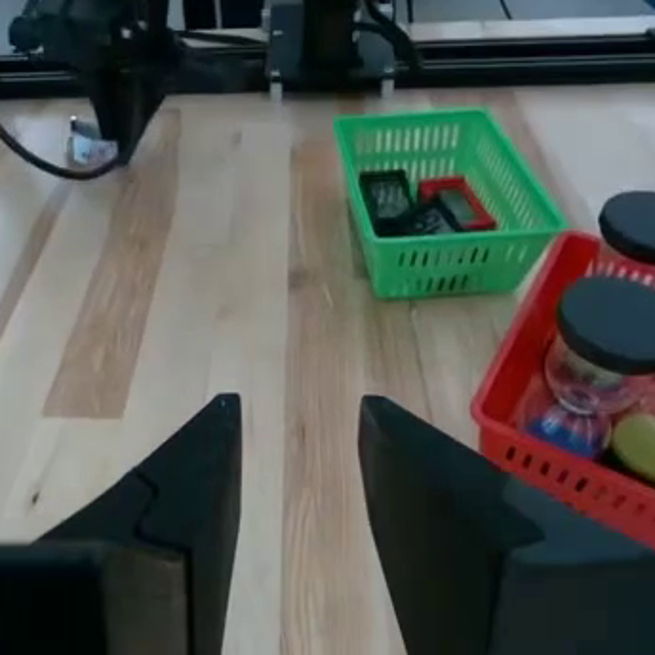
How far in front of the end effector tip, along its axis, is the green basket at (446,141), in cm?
38.0

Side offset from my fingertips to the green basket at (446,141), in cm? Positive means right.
14.0

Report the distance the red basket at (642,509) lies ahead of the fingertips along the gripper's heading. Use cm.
10.1

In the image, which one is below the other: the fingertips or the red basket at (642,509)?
the red basket at (642,509)

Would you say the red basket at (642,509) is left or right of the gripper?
right

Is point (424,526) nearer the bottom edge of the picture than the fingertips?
yes

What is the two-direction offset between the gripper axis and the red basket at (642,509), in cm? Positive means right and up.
14.5, -9.8

